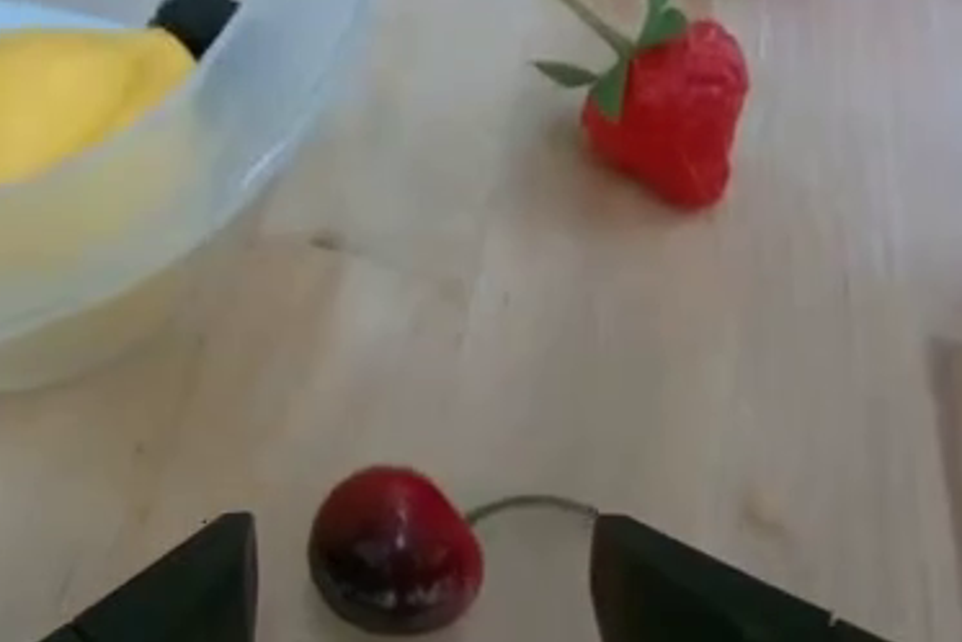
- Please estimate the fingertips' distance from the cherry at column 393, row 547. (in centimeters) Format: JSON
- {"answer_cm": 0.9}
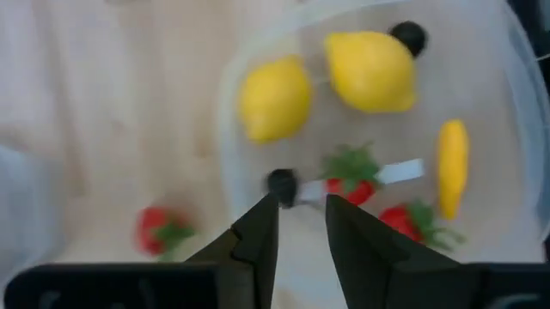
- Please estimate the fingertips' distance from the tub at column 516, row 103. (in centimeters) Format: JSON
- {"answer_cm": 18.1}
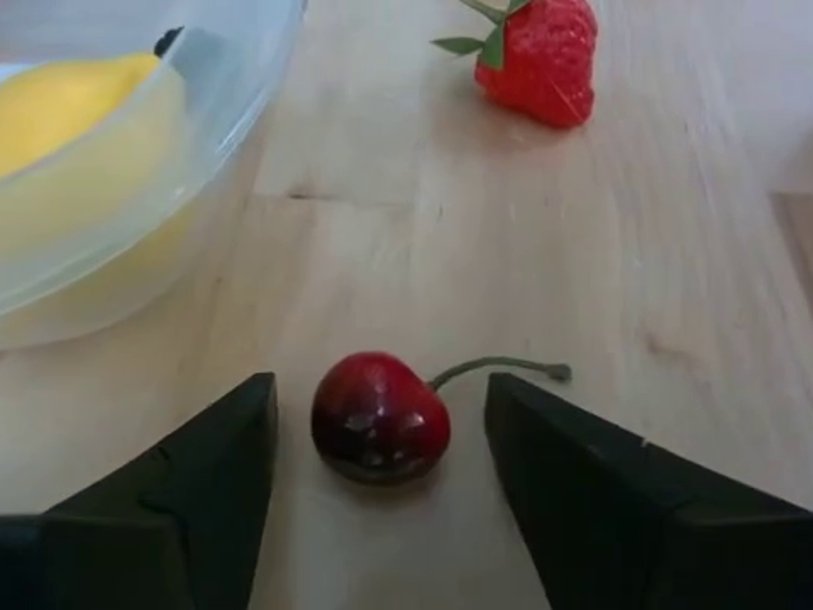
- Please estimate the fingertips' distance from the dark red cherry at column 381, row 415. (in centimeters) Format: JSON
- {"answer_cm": 1.5}
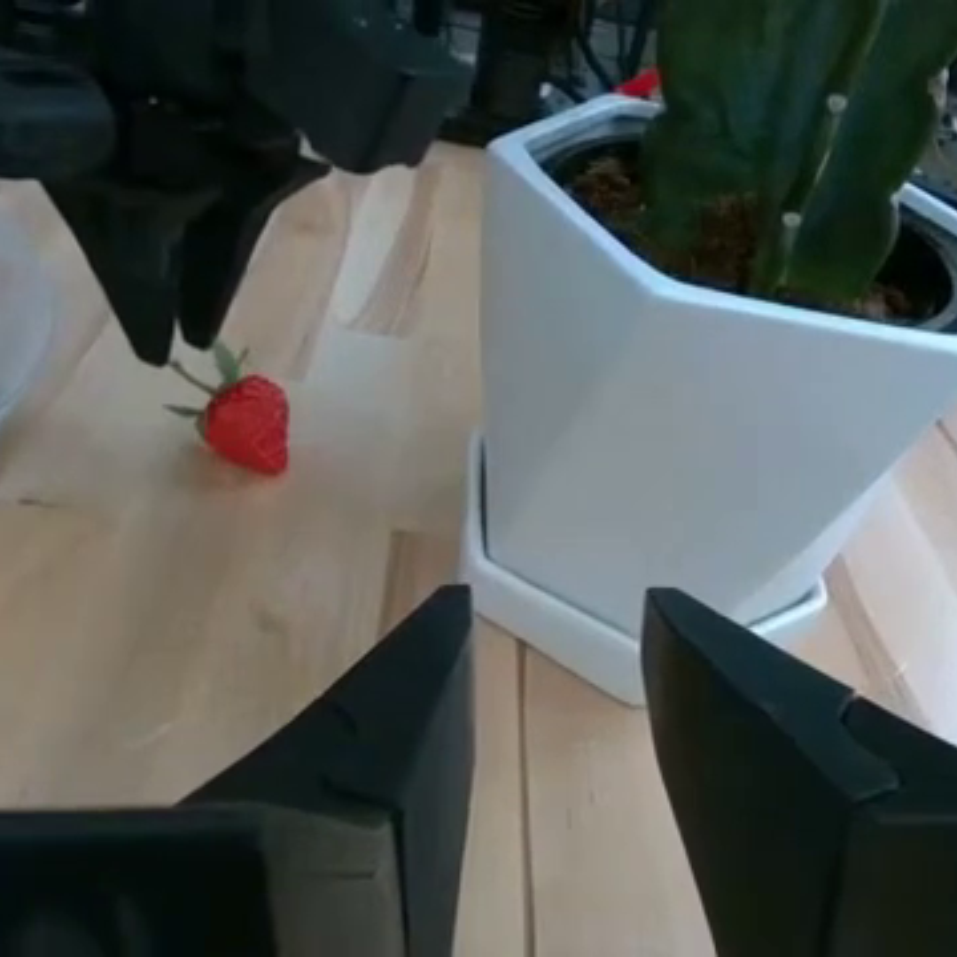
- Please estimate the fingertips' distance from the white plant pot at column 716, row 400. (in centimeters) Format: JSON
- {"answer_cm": 9.7}
